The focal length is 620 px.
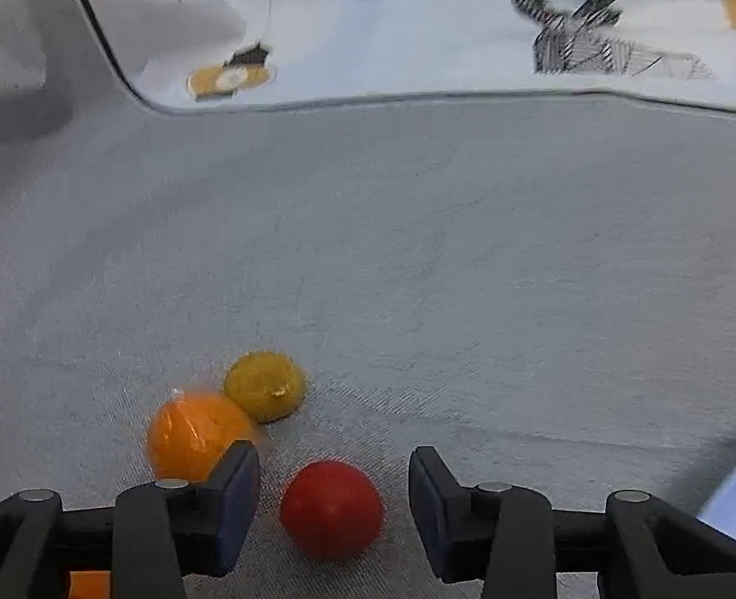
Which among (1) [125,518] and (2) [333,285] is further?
(2) [333,285]

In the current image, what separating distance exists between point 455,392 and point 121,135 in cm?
28.1

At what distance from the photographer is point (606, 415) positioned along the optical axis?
0.212 meters

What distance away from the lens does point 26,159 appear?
0.324 meters

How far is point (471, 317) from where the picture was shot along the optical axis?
250mm

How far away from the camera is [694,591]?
0.060m

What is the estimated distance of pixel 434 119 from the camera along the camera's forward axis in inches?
13.52

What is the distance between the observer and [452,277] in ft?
0.871

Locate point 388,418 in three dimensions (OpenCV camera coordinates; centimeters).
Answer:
(0.8, 4.3, 22.4)

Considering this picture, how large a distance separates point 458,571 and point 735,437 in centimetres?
15.7

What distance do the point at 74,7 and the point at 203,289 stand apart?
0.198 meters

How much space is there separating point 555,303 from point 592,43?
22.9cm

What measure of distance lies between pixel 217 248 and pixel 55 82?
0.157 m

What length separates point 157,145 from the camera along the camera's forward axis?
36.7cm

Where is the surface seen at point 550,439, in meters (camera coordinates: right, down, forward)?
(0.065, 0.049, 0.209)

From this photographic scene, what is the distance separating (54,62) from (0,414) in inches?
8.23

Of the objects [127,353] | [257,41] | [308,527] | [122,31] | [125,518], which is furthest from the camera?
[257,41]

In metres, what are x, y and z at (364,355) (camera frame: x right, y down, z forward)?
(-0.001, 0.022, 0.246)

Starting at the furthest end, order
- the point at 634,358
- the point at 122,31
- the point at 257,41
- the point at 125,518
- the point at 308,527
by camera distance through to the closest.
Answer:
1. the point at 257,41
2. the point at 122,31
3. the point at 634,358
4. the point at 308,527
5. the point at 125,518

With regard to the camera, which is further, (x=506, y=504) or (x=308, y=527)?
(x=308, y=527)

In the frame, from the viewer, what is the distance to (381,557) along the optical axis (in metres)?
0.188

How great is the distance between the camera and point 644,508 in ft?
0.280

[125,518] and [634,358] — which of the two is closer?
[125,518]
